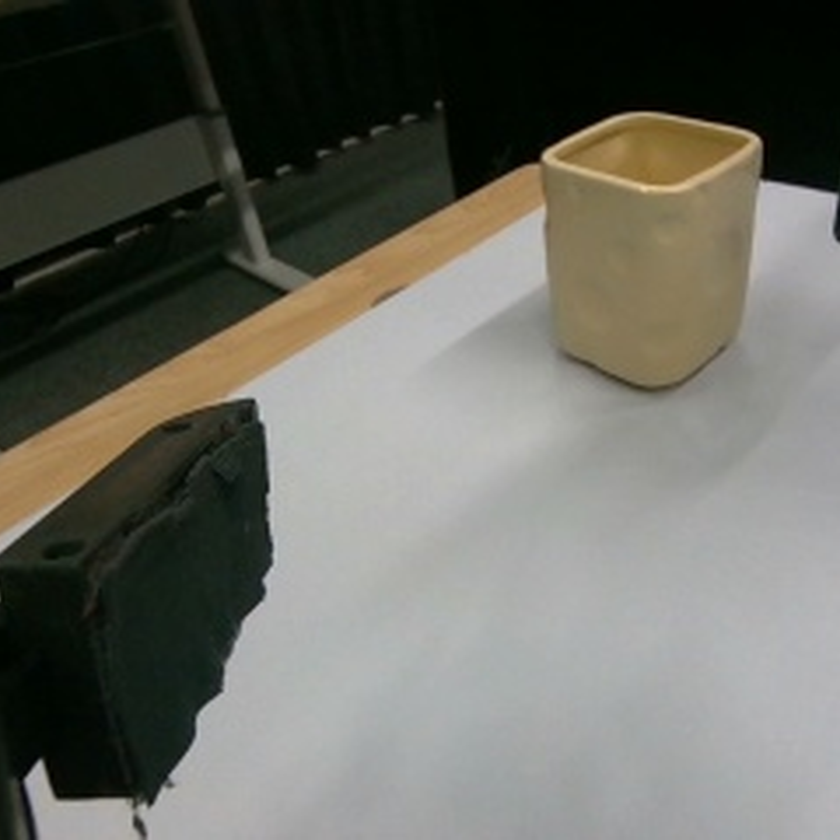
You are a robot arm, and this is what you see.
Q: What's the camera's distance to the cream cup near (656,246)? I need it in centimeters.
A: 33.3 cm
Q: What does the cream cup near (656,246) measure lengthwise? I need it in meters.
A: 0.142 m
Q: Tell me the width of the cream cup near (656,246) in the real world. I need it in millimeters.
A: 100 mm
